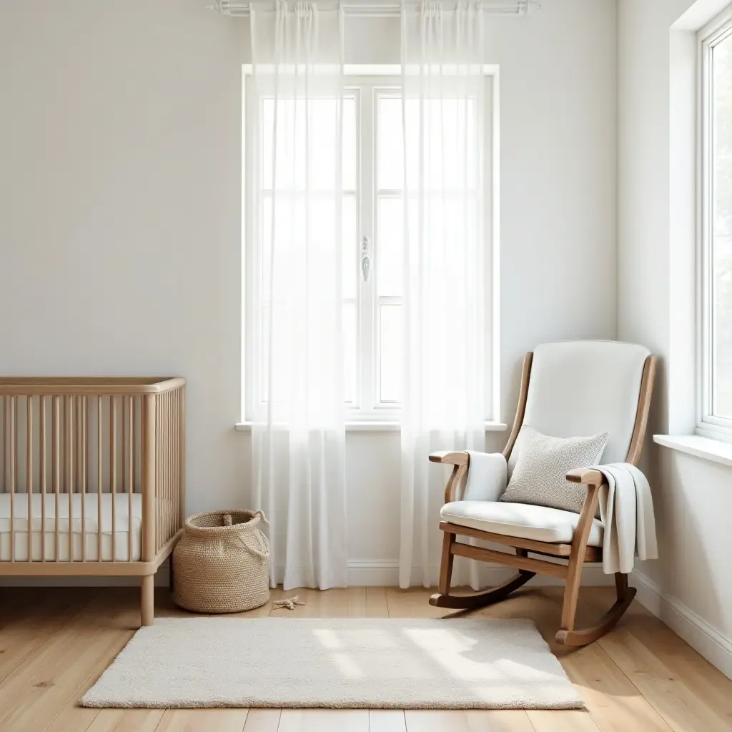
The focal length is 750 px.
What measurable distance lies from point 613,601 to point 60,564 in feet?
6.86

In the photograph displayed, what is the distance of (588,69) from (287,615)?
2.57 metres

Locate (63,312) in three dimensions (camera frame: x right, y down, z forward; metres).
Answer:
(-1.29, -0.23, 3.19)

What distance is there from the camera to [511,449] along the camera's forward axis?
306 centimetres

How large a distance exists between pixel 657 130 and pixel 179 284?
6.62 ft

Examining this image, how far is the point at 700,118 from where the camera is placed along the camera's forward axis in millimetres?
2734

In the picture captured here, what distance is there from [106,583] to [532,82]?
2821mm

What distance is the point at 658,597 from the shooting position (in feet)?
9.16

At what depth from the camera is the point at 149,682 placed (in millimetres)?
2203

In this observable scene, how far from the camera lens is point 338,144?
315cm

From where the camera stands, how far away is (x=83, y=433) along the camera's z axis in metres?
2.53

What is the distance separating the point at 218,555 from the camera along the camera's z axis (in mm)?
2805

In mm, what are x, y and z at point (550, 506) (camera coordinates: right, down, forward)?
(674, 514, 2740)

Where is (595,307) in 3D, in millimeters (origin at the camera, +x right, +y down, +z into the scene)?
(996, -253, 3256)

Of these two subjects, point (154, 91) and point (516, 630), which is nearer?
point (516, 630)

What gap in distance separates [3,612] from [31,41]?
91.7 inches

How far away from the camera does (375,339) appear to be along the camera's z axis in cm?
334

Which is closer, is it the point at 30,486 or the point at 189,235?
the point at 30,486

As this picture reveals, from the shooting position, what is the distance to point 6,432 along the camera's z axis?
9.68 ft

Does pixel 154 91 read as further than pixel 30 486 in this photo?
Yes

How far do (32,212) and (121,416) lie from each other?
0.94 m
